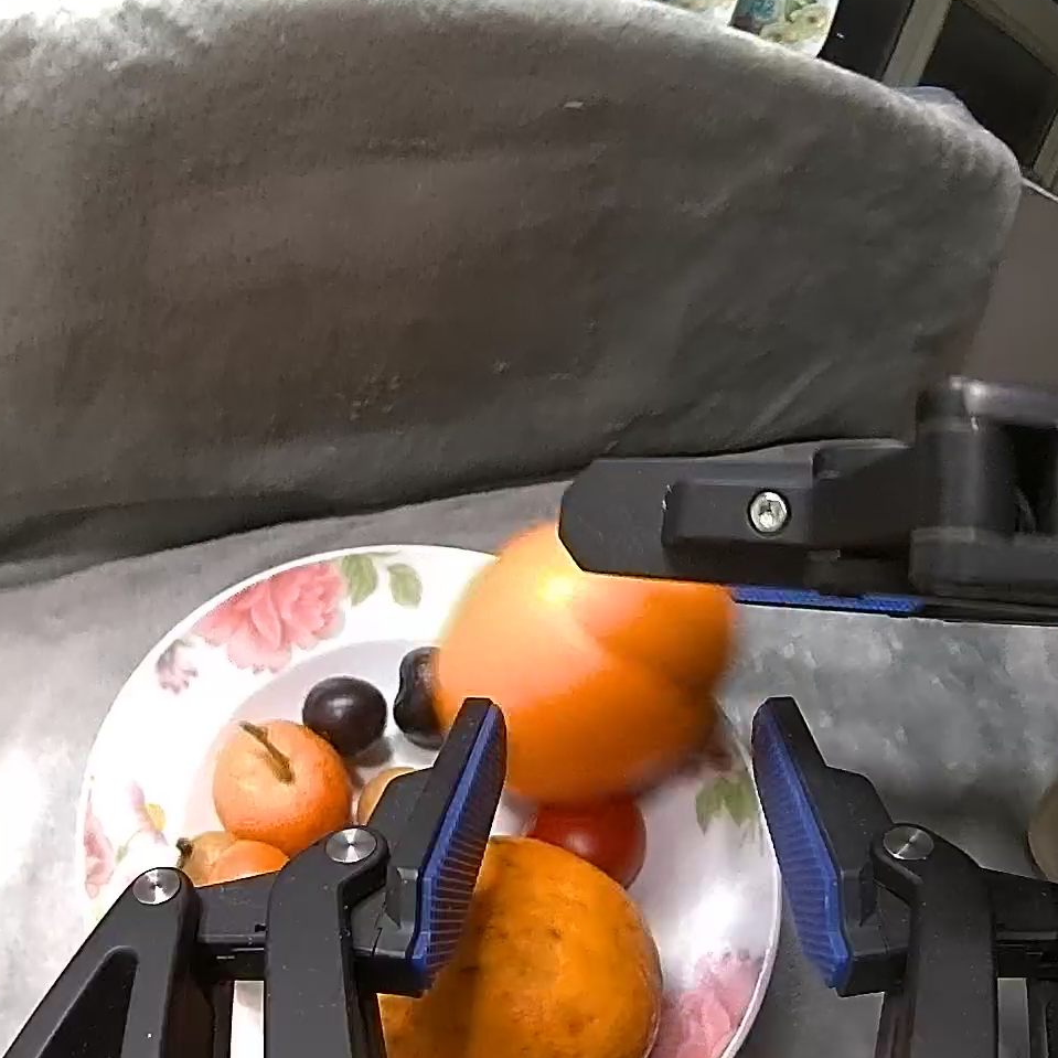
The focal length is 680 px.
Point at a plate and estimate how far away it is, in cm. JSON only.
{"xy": [352, 610], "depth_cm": 19.0}
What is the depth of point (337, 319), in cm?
19.2
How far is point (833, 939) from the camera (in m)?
0.065
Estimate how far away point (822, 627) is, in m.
0.268
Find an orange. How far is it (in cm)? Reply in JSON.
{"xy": [602, 671], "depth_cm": 13.8}
